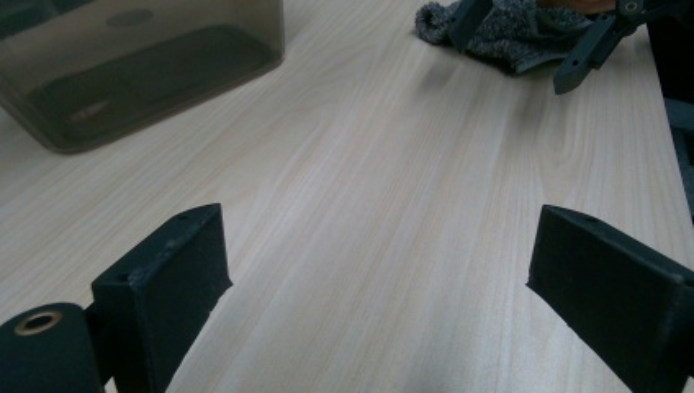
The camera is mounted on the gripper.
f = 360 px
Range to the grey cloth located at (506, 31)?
approximately 28.9 centimeters
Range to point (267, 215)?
approximately 20.4 centimeters
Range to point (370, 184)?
approximately 21.8 centimeters
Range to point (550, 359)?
approximately 14.9 centimeters
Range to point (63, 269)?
approximately 18.3 centimeters
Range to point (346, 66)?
approximately 31.1 centimeters
